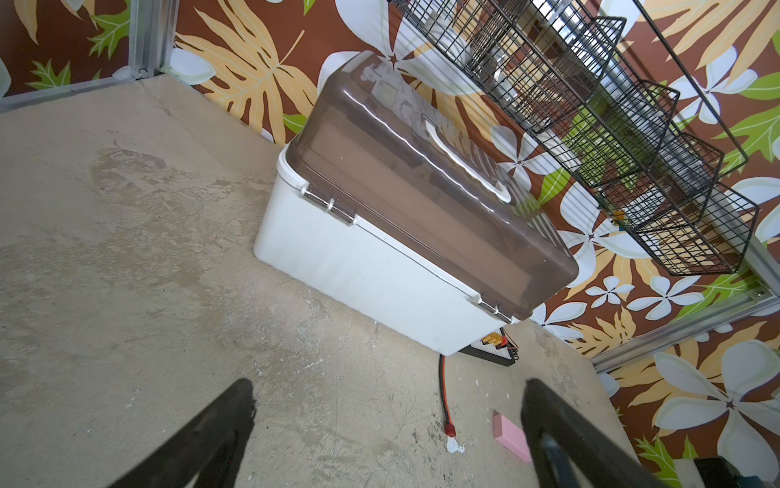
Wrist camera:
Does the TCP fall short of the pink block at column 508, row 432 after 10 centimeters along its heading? Yep.
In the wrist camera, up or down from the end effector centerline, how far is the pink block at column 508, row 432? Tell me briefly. About 30.6 centimeters down.
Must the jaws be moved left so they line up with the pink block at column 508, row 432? Nope.
